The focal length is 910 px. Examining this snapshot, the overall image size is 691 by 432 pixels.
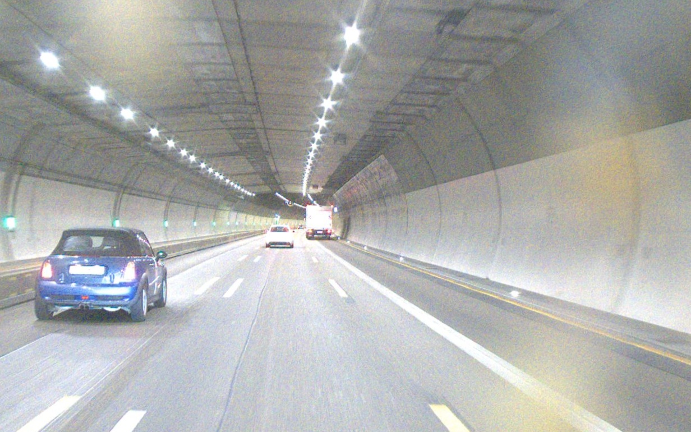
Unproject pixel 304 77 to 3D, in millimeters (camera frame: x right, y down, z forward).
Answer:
(-1101, -3524, 24221)

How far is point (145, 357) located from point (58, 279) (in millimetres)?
2725

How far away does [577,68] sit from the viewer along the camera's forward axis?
16727mm

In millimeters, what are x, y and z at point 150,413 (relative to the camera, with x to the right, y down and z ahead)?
(-1578, 1524, 7261)

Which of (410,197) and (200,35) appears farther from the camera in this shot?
(410,197)

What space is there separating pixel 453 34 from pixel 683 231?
20.2 ft

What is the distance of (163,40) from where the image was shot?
19477 millimetres

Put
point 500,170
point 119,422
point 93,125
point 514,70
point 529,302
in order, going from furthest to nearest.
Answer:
point 93,125
point 500,170
point 514,70
point 529,302
point 119,422

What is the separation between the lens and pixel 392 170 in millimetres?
46344

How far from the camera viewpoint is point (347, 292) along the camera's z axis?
20676mm

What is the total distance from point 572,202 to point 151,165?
127 ft

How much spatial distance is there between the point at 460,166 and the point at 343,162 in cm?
2622

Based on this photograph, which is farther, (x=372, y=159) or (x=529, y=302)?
(x=372, y=159)

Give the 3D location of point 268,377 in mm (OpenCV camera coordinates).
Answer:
(-776, 1550, 9089)

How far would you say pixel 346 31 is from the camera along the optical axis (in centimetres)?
1730

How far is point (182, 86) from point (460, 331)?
15.1m

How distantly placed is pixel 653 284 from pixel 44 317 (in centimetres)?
939

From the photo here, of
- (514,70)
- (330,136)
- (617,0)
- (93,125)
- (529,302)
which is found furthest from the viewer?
(330,136)

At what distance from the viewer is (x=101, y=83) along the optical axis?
79.6 feet

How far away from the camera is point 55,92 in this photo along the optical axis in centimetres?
2506

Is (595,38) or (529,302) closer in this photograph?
(595,38)

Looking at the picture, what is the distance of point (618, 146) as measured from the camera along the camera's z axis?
1637 cm

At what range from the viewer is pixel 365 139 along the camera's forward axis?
40.0 meters
